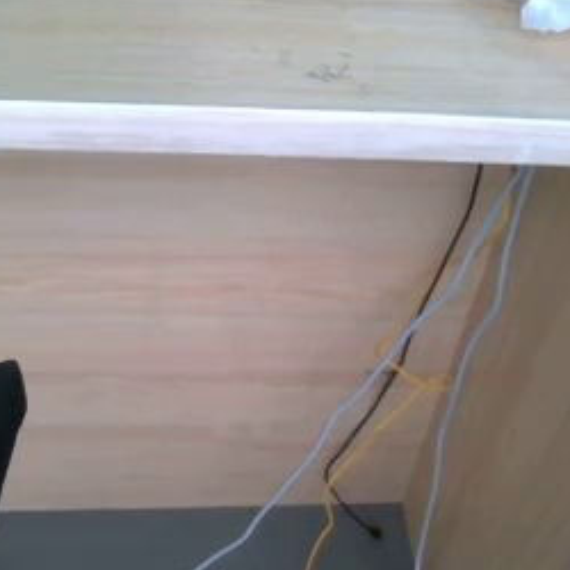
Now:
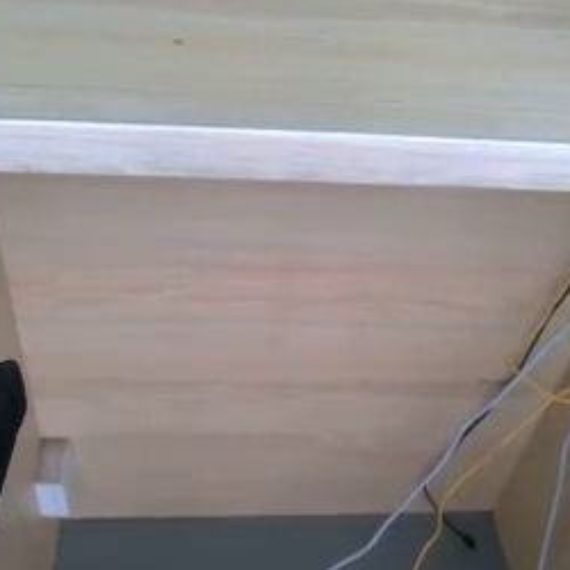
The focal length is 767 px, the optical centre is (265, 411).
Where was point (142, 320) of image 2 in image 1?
[11, 310]
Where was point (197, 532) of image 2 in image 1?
[101, 524]
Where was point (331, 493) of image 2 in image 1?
[234, 485]
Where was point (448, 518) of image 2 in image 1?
[352, 510]
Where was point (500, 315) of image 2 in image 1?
[372, 303]
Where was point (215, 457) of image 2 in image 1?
[109, 448]
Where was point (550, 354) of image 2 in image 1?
[429, 342]
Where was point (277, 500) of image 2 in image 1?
[180, 492]
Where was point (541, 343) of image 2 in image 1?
[418, 331]
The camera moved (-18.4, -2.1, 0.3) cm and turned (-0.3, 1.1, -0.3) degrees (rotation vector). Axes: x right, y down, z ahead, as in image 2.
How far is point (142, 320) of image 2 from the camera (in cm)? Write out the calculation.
Match in image 1: (11, 310)
Lens distortion: small
With the camera's turn undone = (11, 310) rotated by (0.3, -1.1, 0.3) degrees = (-5, 304)
Parallax in x = -5 - 142 = -147 px
Pixels from centre = -5 - 265 = -270 px
Depth = (focal length * move right - pixels from centre * move ahead) / parallax = (767 * (-18.4) - (-270) * 0.3) / (-147) = (-14112.8 - (-81)) / (-147) = -14031.8 / (-147) = 95.5 cm
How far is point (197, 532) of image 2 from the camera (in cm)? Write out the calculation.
Match in image 1: (101, 524)
Lens distortion: small
With the camera's turn undone = (101, 524) rotated by (0.3, -1.1, 0.3) degrees = (85, 519)
Parallax in x = 85 - 197 = -112 px
Pixels from centre = 85 - 265 = -180 px
Depth = (focal length * move right - pixels from centre * move ahead) / parallax = (767 * (-18.4) - (-180) * 0.3) / (-112) = (-14112.8 - (-54)) / (-112) = -14058.8 / (-112) = 125.5 cm
